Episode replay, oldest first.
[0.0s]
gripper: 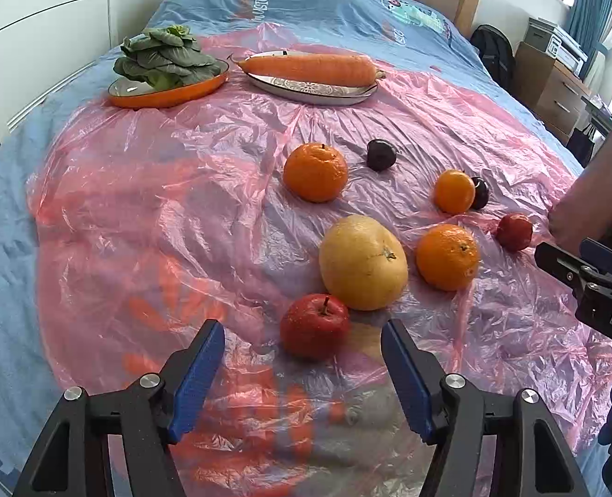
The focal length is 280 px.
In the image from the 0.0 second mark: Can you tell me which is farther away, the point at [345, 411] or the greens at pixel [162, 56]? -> The greens at pixel [162, 56].
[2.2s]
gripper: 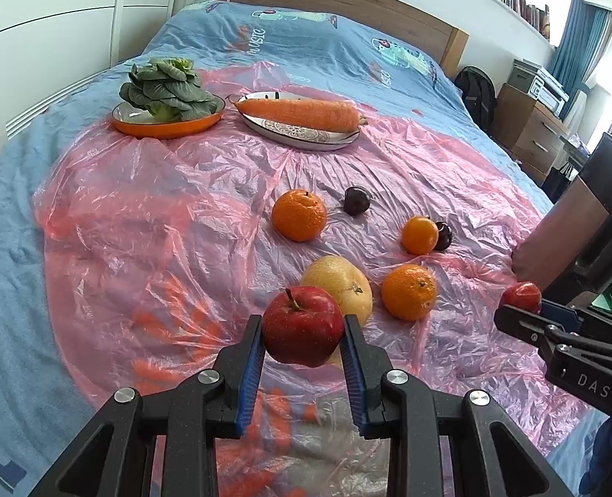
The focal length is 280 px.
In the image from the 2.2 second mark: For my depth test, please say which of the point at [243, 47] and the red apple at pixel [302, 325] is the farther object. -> The point at [243, 47].
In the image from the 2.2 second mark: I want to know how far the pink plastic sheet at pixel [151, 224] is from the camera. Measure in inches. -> 7.3 inches.
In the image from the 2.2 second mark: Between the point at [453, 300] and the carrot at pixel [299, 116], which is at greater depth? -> The carrot at pixel [299, 116].
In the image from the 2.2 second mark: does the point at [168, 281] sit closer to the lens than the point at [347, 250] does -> Yes.
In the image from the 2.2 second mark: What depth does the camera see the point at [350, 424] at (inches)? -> 5.5 inches.
